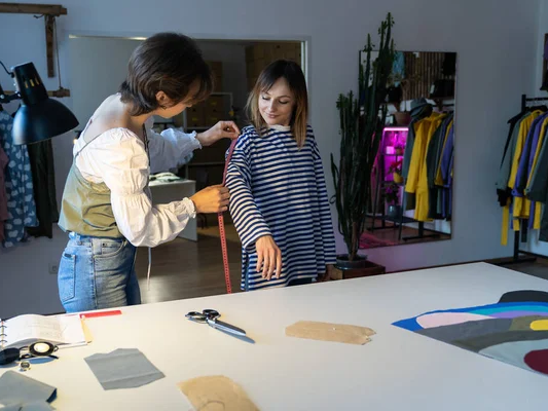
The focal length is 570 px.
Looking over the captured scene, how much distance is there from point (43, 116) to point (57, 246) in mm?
2473

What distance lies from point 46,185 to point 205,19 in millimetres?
1502

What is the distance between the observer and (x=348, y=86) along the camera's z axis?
4.25 m

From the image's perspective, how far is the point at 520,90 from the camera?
491 cm

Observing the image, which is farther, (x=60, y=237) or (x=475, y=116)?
(x=475, y=116)

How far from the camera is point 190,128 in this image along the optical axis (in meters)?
3.88

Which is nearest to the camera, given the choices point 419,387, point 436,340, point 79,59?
point 419,387

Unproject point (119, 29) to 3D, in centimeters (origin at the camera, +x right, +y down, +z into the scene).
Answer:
(-98, -112, 363)

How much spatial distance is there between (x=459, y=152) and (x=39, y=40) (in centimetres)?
328

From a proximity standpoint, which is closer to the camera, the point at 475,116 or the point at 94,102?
the point at 94,102

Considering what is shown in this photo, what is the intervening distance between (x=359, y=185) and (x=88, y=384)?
307cm

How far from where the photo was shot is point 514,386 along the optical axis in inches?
40.7

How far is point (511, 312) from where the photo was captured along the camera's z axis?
1394mm

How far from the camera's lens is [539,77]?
491cm

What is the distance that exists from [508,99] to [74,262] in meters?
4.29

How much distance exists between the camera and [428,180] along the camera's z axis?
4663mm

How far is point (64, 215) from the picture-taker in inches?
63.3

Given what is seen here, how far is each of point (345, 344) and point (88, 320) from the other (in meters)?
0.63

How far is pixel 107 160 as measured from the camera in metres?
1.44

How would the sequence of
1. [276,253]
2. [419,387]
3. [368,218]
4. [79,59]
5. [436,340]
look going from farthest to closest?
[368,218], [79,59], [276,253], [436,340], [419,387]

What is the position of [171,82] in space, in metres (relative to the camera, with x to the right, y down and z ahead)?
(-0.27, -0.32, 1.49)

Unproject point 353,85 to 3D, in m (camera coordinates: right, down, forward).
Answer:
(0.59, -0.89, 4.27)

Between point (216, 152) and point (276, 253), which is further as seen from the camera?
point (216, 152)
